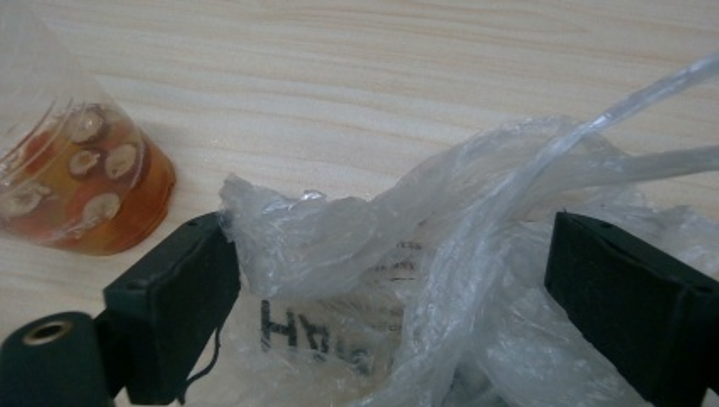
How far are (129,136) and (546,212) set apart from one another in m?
0.140

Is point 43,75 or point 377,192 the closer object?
point 377,192

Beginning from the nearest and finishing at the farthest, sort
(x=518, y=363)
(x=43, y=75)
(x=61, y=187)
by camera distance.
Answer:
(x=518, y=363) < (x=61, y=187) < (x=43, y=75)

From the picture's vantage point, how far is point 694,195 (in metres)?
0.125

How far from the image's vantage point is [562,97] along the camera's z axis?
146 mm

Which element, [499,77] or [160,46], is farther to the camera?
[160,46]

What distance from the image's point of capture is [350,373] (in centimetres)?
9.7

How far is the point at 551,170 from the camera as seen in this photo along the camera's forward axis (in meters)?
0.116

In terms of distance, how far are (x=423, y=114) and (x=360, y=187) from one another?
0.132 ft

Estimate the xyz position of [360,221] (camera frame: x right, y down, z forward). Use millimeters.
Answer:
(0, 6, 113)

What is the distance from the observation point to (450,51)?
0.159 meters

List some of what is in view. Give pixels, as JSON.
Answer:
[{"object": "crumpled clear plastic bag", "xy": [441, 280]}]

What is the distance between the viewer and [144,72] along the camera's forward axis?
0.170 meters

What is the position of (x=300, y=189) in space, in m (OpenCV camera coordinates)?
(-0.022, -0.005, 0.140)

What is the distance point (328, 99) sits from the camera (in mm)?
155

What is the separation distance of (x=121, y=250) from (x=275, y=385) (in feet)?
0.262

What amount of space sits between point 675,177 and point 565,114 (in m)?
0.042

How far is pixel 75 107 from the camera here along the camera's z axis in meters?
0.134
